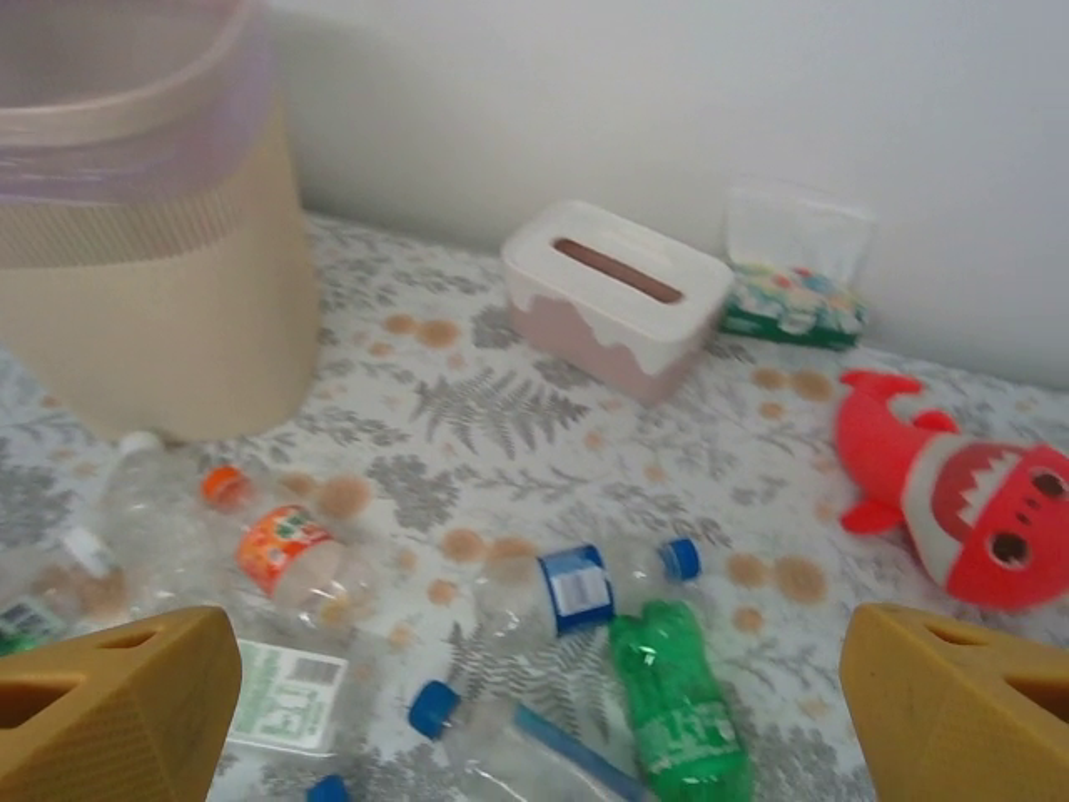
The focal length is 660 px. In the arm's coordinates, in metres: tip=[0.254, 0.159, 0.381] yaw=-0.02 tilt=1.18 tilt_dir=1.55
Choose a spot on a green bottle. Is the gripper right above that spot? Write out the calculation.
Green bottle: pixel (692, 752)
Where the gripper would land: below the picture
Error right in the picture ≈ 0.090 m
Error up in the picture ≈ 0.054 m
Picture right, in the arm's axes = (cos(yaw), sin(yaw)) = (cos(-0.02), sin(-0.02)) = (1.000, -0.020)
Picture up, in the arm's axes = (-sin(yaw), cos(yaw)) = (0.020, 1.000)
Move = error right × picture right + error up × picture up = 0.090 × (1.000, -0.020) + 0.054 × (0.020, 1.000) = (0.091, 0.052) m
Goal = tip + move = (0.254, 0.159) + (0.091, 0.052) = (0.345, 0.211) m
Distance to move = √(0.091² + 0.052²) = 0.105 m
Lined up (within 0.02 m)? 0.105 ≥ 0.02, so no
